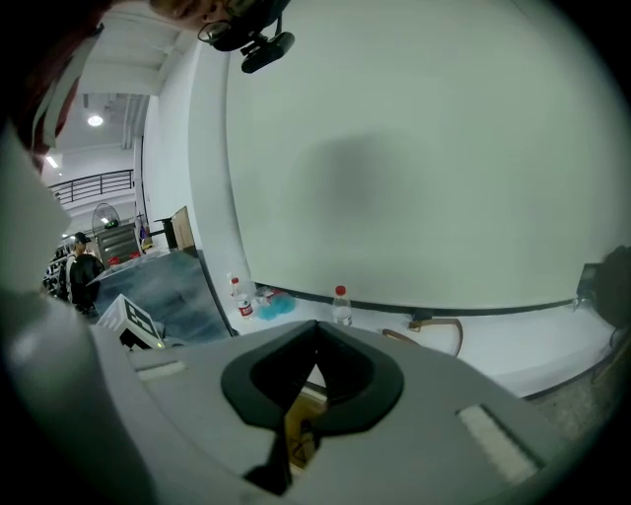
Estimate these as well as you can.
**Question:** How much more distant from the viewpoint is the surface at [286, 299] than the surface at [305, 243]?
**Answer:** 19.0 centimetres

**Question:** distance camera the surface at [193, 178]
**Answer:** 53.5 centimetres

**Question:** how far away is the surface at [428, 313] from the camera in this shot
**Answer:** 48.0 centimetres

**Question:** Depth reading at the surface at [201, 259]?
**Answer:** 63.3 centimetres

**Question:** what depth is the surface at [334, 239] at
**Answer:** 53.3 centimetres

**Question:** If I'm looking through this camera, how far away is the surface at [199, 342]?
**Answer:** 56.2 centimetres

